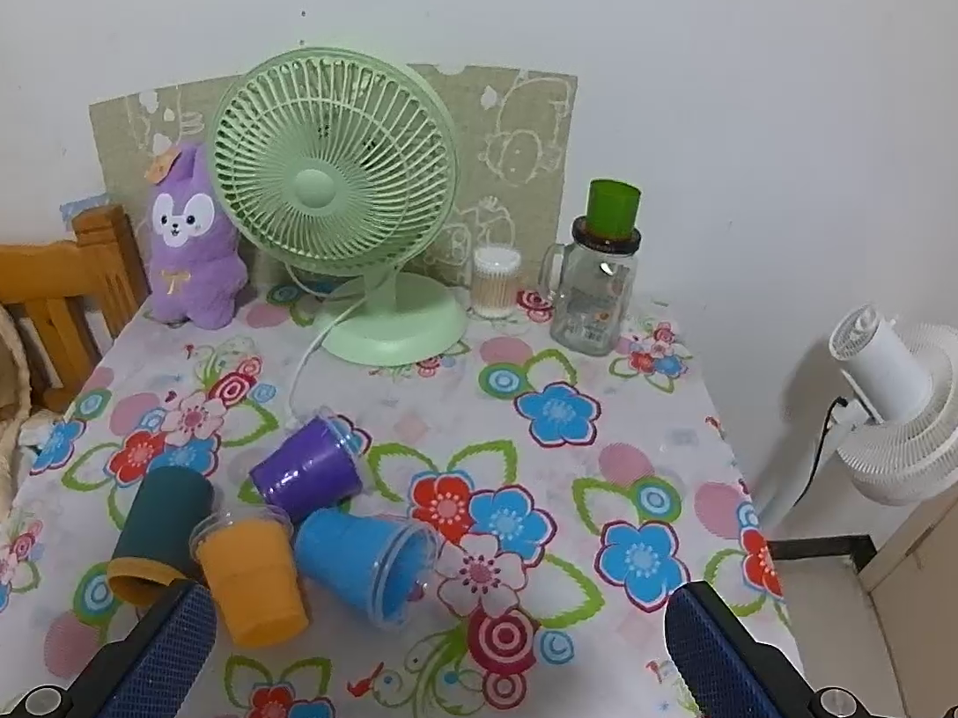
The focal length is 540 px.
How far back from the lens is the purple cup near [313, 469]? Use inches. Round it. Format: JSON
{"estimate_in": 16}

What does the blue cup near [367, 560] measure lengthwise? Use inches. Round it. Format: JSON
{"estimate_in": 4}

How far back from the lens is the orange cup near [240, 549]? Use inches. Round it. Format: JSON
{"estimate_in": 13}

what depth is the blue cup near [367, 560] at
Use inches. Round it. Format: JSON
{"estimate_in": 13}

